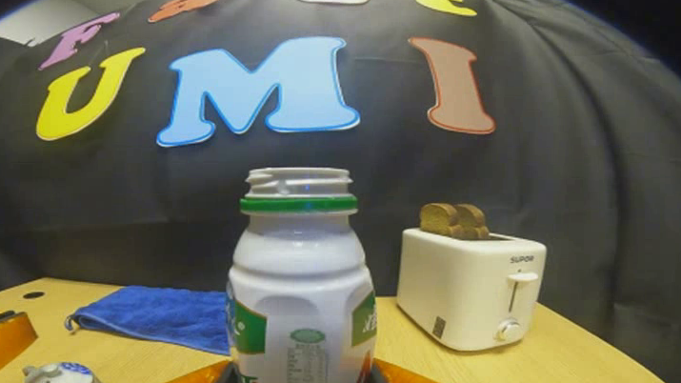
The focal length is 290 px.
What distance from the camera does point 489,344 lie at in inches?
9.95

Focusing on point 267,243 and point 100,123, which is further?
point 100,123

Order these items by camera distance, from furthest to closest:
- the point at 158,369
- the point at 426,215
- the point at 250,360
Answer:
the point at 426,215, the point at 158,369, the point at 250,360

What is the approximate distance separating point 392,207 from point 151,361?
0.423 metres

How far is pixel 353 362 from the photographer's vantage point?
0.092m

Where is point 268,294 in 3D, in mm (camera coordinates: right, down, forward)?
(-23, 37, 85)

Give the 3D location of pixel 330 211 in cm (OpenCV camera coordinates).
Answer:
(-0.3, 0.7, 9.6)

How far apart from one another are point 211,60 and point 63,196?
462 millimetres

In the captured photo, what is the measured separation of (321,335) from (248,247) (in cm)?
4.3

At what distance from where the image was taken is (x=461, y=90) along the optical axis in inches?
19.18

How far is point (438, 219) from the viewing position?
369mm

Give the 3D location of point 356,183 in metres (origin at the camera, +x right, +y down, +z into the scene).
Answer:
(0.027, -0.016, 0.471)

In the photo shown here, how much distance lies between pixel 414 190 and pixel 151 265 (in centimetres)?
50.4

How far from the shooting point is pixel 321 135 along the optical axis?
46.7 centimetres

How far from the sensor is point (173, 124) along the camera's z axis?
450 millimetres

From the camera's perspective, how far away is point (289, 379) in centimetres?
8.3

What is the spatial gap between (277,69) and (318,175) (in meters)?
0.453

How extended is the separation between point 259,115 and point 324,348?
1.474 feet

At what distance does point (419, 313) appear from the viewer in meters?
0.338

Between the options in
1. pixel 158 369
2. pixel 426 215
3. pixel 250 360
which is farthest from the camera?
pixel 426 215

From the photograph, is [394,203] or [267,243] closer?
[267,243]

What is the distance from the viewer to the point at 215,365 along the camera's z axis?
10.4 centimetres
